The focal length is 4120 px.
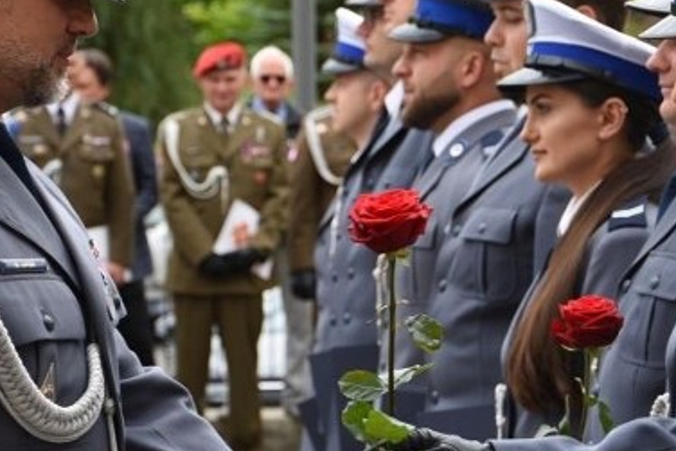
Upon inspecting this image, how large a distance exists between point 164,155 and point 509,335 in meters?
13.0

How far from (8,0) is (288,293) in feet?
54.0

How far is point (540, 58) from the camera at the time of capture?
9.51m

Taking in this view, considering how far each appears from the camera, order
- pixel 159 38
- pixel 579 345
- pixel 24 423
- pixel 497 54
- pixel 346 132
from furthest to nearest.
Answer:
pixel 159 38
pixel 346 132
pixel 497 54
pixel 579 345
pixel 24 423

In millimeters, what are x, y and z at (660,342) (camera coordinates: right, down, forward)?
(631, 228, 8037)

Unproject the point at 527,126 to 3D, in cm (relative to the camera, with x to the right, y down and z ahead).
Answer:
(44, -23, 961)

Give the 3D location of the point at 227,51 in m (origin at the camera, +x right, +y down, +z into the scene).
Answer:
(-0.58, -0.92, 21.82)

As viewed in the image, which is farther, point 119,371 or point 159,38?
point 159,38

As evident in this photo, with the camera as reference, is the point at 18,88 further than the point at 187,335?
No

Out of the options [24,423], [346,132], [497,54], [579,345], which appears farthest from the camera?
[346,132]

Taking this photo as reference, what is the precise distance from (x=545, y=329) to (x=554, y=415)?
0.21m

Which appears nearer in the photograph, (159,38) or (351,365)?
(351,365)

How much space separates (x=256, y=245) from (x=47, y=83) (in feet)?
51.0

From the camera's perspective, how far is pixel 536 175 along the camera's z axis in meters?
9.80

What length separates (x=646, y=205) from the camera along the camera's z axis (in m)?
9.04

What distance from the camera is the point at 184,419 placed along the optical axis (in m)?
6.67

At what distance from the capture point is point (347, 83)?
15.8m

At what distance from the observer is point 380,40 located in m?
13.7

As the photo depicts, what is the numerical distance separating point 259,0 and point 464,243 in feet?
159

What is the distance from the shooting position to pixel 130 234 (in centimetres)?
2221

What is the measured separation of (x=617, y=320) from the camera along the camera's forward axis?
708cm

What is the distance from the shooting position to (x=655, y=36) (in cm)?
801

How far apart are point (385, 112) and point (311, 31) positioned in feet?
42.8
